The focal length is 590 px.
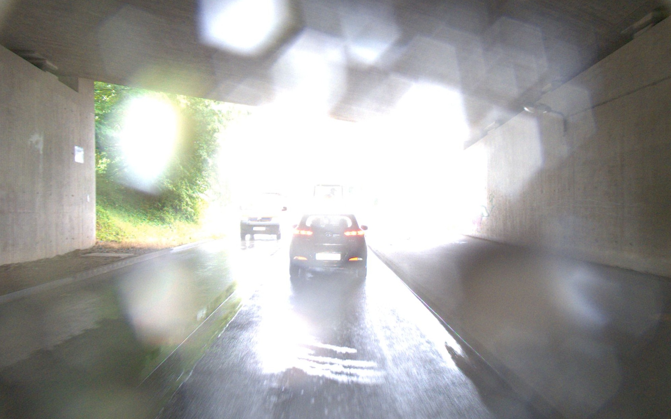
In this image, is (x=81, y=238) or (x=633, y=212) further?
(x=81, y=238)

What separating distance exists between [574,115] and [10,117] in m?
14.1

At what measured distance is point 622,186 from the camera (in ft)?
42.9

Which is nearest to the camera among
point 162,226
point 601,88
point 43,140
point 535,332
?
point 535,332

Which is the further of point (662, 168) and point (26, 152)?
point (26, 152)

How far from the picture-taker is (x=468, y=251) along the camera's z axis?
18.0 meters

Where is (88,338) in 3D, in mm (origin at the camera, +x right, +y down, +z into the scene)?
(-2881, 1433, 6880)

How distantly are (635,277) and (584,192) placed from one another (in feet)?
13.6

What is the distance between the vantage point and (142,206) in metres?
28.2

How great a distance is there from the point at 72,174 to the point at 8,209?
3756 millimetres

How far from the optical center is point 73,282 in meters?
11.5

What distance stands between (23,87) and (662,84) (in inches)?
565

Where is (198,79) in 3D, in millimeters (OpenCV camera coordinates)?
(-4149, -3751, 17806)

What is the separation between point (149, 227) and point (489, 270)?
17060 millimetres

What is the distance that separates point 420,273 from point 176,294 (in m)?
5.14

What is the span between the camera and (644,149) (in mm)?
12129

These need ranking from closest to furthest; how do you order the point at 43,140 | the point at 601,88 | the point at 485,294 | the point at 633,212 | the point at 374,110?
the point at 485,294, the point at 633,212, the point at 601,88, the point at 43,140, the point at 374,110

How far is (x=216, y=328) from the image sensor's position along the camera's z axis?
24.2 feet

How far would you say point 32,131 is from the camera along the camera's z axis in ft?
49.0

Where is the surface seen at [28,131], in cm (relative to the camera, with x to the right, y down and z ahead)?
(-764, -185, 1467)

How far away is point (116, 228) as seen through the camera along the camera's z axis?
22.8 m

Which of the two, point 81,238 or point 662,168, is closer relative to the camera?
point 662,168

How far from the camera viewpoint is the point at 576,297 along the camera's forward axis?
900 cm
